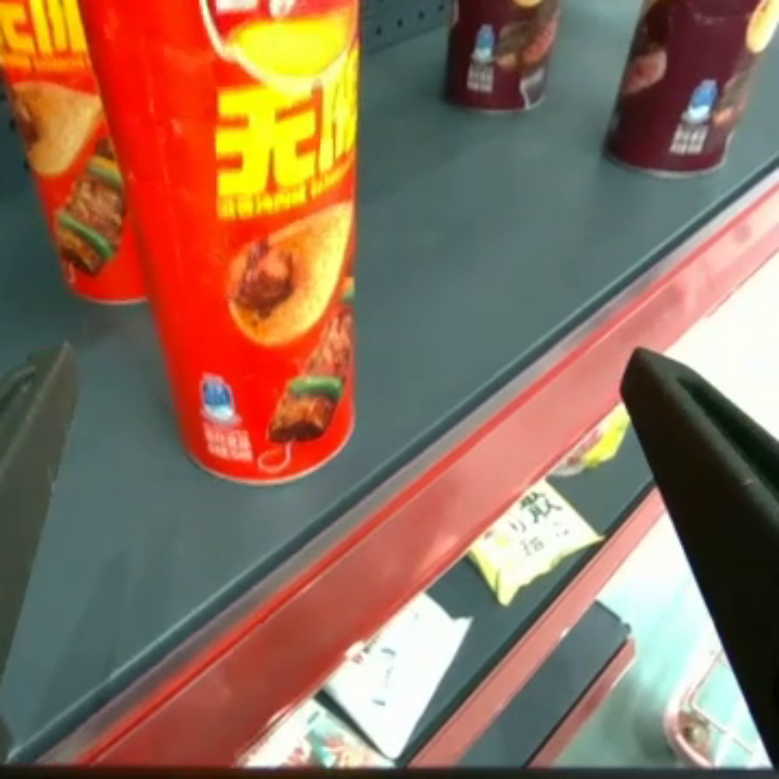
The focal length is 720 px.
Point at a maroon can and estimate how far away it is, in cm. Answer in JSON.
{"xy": [483, 55], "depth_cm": 44.5}
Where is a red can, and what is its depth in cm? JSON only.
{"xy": [228, 74], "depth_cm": 15.6}
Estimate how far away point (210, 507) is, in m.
0.249
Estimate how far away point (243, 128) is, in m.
0.165
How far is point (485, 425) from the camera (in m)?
0.273
